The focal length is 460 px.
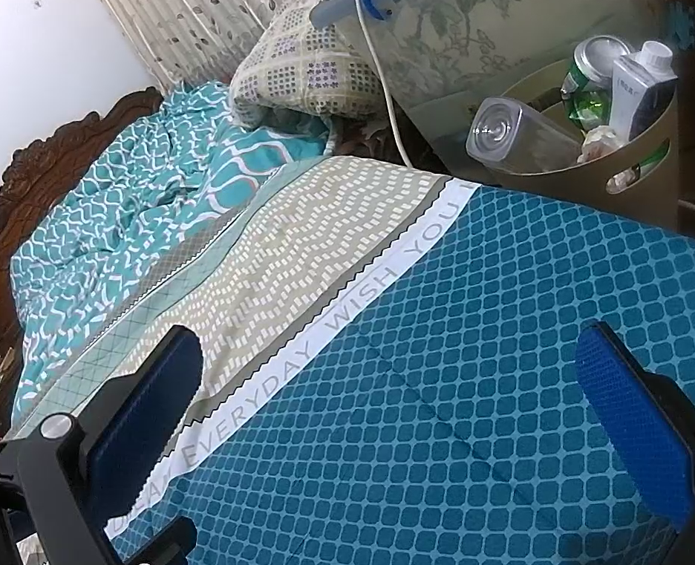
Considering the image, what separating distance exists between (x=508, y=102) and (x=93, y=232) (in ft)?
5.704

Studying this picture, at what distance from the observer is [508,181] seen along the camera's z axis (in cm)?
36.2

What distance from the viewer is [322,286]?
404mm

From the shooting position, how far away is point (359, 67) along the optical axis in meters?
0.683

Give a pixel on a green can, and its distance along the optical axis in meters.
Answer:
[593,74], 0.339 meters

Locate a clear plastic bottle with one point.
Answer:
(518, 134)

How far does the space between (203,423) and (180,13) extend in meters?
2.039

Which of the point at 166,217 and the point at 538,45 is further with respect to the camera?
the point at 166,217

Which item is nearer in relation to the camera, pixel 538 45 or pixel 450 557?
pixel 450 557

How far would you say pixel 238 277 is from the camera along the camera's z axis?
54.6 cm

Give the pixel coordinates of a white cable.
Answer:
(378, 64)

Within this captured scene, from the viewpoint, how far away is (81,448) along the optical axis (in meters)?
0.074

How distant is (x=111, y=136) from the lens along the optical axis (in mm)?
2138

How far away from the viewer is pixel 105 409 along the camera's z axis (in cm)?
8.4

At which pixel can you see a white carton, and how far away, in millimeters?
[641, 86], 283 millimeters

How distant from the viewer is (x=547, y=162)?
358 millimetres

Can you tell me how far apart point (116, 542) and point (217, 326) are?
0.255 meters

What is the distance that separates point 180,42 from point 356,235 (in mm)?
2061

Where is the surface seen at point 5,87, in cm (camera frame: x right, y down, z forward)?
(-186.0, -91.4, 175.8)

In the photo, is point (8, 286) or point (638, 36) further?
point (8, 286)

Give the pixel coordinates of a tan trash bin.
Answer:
[647, 165]

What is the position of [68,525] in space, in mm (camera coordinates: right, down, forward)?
(-44, 41, 55)
